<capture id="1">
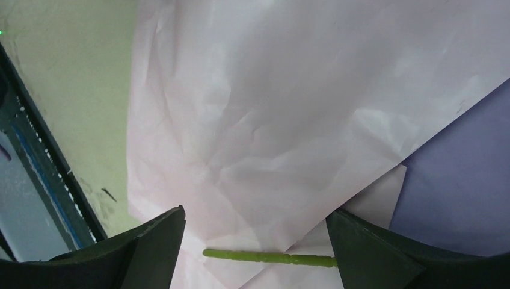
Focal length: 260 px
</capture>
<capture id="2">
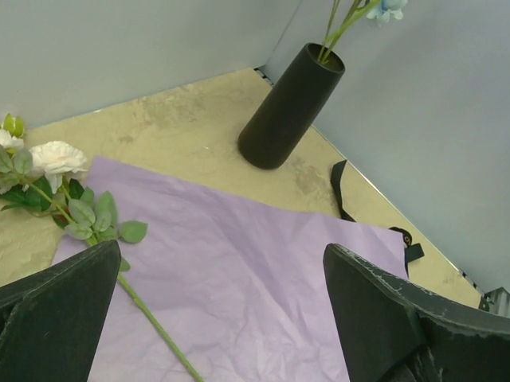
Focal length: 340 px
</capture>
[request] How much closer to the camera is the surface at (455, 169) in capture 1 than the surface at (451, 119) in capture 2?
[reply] 22.1 in
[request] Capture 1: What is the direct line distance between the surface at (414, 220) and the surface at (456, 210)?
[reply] 0.7 in
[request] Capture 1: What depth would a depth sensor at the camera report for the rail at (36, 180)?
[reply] 16.6 in
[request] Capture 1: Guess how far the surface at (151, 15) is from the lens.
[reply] 6.8 in
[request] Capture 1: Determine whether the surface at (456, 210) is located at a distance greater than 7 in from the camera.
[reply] no
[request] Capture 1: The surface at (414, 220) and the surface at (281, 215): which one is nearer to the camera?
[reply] the surface at (414, 220)
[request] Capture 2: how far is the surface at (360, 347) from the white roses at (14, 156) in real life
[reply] 16.5 in
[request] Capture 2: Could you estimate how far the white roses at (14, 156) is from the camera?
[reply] 14.9 in
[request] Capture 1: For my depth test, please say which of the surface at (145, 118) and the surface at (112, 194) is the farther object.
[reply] the surface at (112, 194)
